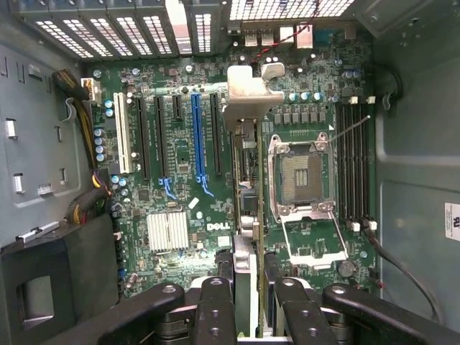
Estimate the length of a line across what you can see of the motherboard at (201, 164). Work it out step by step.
Real size ≈ 31.5 cm
Opposite edges: (99, 167), (373, 159)
Size in pixels = √((373 − 99)² + (167 − 159)²) = 274 px
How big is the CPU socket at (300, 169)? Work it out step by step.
Real size ≈ 8.7 cm
Opposite edges: (299, 142), (303, 218)
Size in pixels = √((303 − 299)² + (218 − 142)²) = 76 px
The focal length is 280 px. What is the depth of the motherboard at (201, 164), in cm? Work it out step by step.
Distance from the camera = focal length × real size ÷ size in pixels = 280 × 31.5 ÷ 274 = 32.2 cm
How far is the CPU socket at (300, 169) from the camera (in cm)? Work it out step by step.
Distance from the camera = focal length × real size ÷ size in pixels = 280 × 8.7 ÷ 76 = 32.1 cm
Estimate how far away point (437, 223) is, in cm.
25.0
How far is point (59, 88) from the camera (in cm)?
25.9
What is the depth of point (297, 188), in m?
0.328
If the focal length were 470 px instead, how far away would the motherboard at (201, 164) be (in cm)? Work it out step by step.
Distance from the camera = focal length × real size ÷ size in pixels = 470 × 31.5 ÷ 274 = 54.0 cm
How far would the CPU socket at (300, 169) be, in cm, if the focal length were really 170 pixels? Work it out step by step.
Distance from the camera = focal length × real size ÷ size in pixels = 170 × 8.7 ÷ 76 = 19.5 cm
